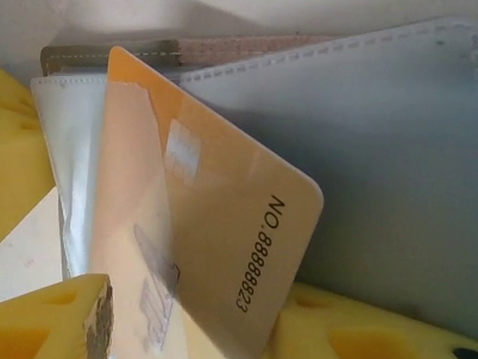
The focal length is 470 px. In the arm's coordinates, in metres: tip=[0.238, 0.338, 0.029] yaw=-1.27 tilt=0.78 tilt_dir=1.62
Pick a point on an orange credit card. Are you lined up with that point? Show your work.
Orange credit card: at (206, 219)
Going straight down, the gripper lands at: (187, 294)
Gap right in the image ≈ 0.005 m
Gap up in the image ≈ 0.018 m
Image right, in the arm's axes = (cos(yaw), sin(yaw)) = (cos(-1.27), sin(-1.27)) = (0.296, -0.955)
Image up, in the arm's axes = (-sin(yaw), cos(yaw)) = (0.955, 0.296)
Move = gap right × image right + gap up × image up = 0.005 × (0.296, -0.955) + 0.018 × (0.955, 0.296) = (0.019, 0.001) m
Target = tip + move = (0.238, 0.338) + (0.019, 0.001) = (0.257, 0.339) m
Distance to move = √(0.019² + 0.001²) = 0.019 m
Lined up (within 0.02 m)? 0.019 < 0.02, so yes
